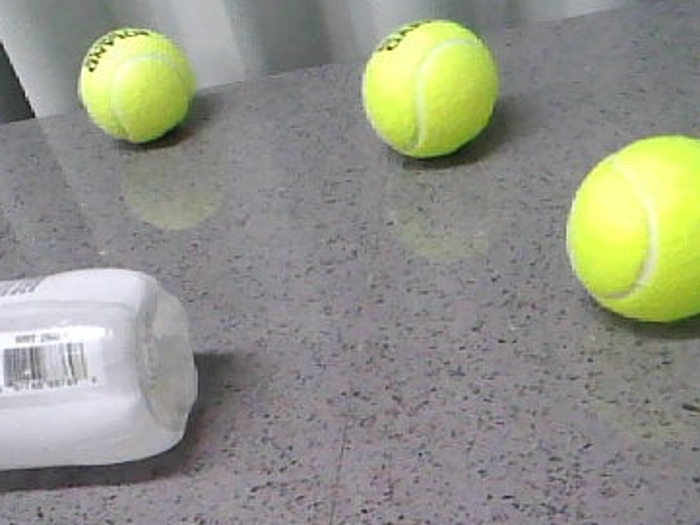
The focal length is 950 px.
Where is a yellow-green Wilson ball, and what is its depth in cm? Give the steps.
Location: (429, 80)
Opposite edges: (383, 41), (476, 134)
Apparent size = sqrt((476 - 383)^2 + (134 - 41)^2) = 132 px
Physical size ≈ 6.5 cm
Distance = focal length * physical size / apparent size = 950 * 6.5 / 132 = 46.8 cm
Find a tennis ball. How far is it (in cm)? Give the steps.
Location: (666, 217)
Opposite edges: (665, 136), (665, 320)
Apparent size = 320 - 136 = 184 px
Physical size ≈ 6.5 cm
Distance = focal length * physical size / apparent size = 950 * 6.5 / 184 = 33.6 cm
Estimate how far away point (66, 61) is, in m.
0.67
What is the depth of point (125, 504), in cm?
35.9
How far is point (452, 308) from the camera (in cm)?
40.1
